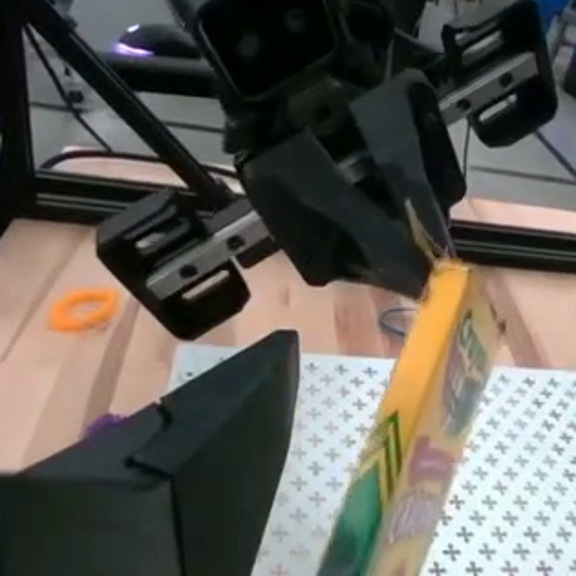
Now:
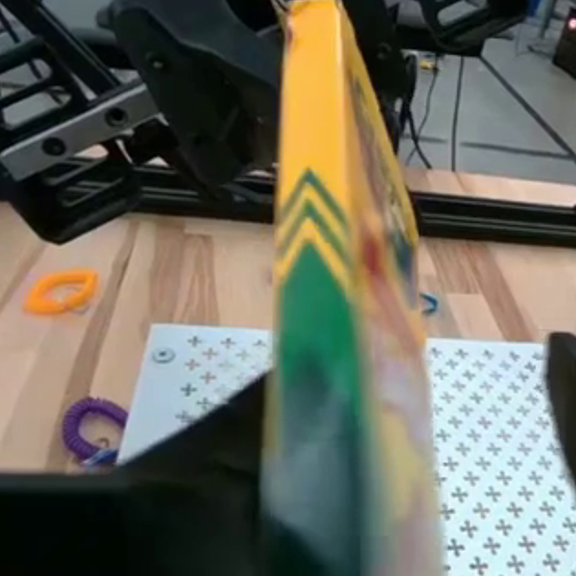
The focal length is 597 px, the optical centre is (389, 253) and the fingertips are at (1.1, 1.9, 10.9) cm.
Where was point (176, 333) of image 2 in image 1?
[203, 353]
